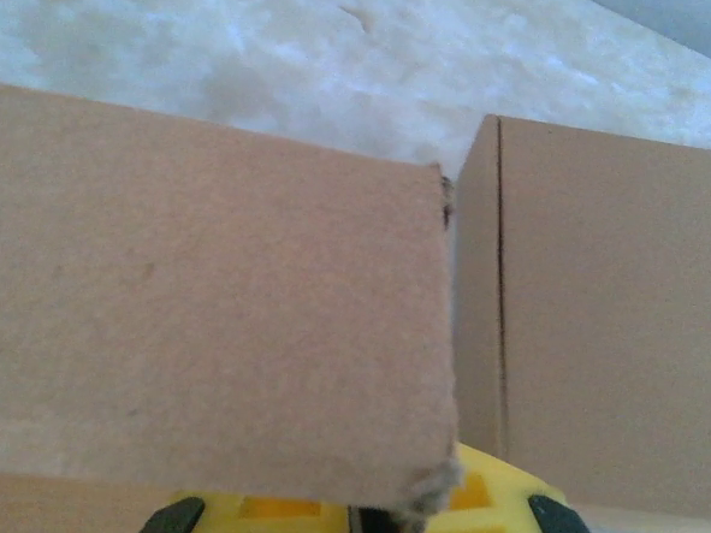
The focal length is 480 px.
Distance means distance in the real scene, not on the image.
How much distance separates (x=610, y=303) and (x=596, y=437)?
5.0cm

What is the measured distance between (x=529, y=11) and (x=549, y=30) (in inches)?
0.77

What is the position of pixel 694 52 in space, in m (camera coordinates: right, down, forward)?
(0.227, -0.143, 0.313)

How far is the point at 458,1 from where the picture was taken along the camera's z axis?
0.308m

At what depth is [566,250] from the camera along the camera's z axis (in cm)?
18.3

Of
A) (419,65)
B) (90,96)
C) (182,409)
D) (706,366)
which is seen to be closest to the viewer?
(182,409)

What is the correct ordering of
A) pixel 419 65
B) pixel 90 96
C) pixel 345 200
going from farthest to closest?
1. pixel 419 65
2. pixel 90 96
3. pixel 345 200

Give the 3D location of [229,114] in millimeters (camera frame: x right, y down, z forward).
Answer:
(-68, -82, 255)

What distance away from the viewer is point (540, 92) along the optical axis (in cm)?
28.4

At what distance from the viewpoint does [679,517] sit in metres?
0.150

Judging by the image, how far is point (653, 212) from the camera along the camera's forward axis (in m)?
0.194

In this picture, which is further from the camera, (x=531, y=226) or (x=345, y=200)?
(x=531, y=226)

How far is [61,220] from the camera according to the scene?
5.3 centimetres

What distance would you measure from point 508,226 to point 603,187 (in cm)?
4.8

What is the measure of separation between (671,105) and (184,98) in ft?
0.956

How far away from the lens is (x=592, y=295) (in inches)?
6.96

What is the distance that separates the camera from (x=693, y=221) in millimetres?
194

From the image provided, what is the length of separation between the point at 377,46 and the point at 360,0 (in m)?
0.040

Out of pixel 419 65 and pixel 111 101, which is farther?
pixel 419 65

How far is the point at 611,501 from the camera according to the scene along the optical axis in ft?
0.488

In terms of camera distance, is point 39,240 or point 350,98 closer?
point 39,240

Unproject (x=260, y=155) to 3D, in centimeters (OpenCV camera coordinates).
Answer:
(-1.3, -1.5, 6.6)

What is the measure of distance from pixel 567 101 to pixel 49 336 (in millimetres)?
304
